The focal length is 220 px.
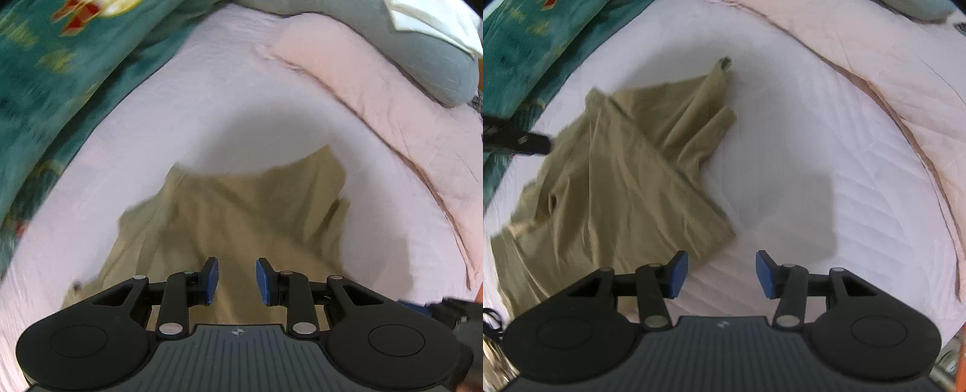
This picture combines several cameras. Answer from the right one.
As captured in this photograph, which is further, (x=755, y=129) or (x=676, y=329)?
(x=755, y=129)

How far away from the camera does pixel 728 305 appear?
0.203 meters

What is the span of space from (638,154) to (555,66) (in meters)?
0.384

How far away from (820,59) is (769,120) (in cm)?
12.0

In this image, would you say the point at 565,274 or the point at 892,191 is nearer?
the point at 892,191

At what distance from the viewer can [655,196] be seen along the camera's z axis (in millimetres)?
221

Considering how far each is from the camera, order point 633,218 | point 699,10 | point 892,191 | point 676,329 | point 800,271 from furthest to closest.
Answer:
point 699,10
point 633,218
point 892,191
point 800,271
point 676,329

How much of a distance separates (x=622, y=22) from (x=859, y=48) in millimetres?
498

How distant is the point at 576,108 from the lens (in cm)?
34.0

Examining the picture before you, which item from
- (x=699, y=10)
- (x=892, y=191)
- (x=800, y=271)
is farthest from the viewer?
(x=699, y=10)

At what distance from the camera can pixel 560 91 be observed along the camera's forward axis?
14.99 inches

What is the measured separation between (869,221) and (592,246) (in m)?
0.311

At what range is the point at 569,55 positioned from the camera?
1.082 ft

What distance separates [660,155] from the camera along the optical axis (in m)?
0.225

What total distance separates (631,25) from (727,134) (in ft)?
1.380

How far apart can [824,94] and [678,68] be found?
208mm

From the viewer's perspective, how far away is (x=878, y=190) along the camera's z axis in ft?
0.597

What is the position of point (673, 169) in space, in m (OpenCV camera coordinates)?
(-0.049, -0.034, 0.221)

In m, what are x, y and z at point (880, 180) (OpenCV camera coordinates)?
(0.158, -0.022, 0.183)

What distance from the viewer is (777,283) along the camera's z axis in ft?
0.292

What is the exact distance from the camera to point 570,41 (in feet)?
0.992

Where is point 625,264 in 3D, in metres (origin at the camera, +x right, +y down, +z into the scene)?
(-0.106, 0.068, 0.224)
